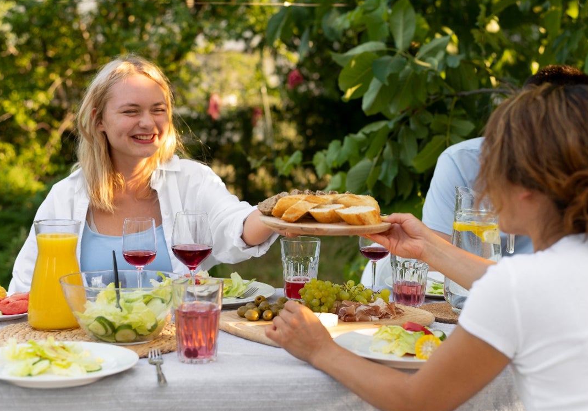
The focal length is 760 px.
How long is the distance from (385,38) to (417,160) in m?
0.66

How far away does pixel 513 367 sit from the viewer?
1548mm

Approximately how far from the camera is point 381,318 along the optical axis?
2.21 metres

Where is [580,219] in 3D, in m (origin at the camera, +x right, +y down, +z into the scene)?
(0.56, 0.03, 1.49)

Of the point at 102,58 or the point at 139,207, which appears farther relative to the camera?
the point at 102,58

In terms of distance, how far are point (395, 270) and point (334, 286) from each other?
0.32 meters

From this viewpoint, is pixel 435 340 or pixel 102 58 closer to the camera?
pixel 435 340

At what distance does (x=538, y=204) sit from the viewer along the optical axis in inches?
60.2

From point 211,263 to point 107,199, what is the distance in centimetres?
56

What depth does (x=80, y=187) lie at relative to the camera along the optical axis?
3.17m

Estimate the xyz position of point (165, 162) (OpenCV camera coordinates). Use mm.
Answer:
(-560, -187, 3313)

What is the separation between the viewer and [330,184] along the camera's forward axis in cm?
456

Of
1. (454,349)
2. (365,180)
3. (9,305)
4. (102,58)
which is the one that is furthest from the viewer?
(102,58)

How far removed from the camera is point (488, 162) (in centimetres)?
157

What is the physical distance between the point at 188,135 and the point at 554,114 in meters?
6.38

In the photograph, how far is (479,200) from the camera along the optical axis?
1.64 metres

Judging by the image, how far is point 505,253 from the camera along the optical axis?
2.94 meters

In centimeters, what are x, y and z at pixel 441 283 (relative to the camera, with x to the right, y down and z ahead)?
(54, 29, 278)

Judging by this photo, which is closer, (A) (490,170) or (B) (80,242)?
(A) (490,170)

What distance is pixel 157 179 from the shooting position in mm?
3252

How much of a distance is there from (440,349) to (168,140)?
2.05m

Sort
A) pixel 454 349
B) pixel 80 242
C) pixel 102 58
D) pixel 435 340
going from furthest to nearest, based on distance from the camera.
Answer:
pixel 102 58, pixel 80 242, pixel 435 340, pixel 454 349

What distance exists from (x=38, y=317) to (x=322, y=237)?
7084 millimetres
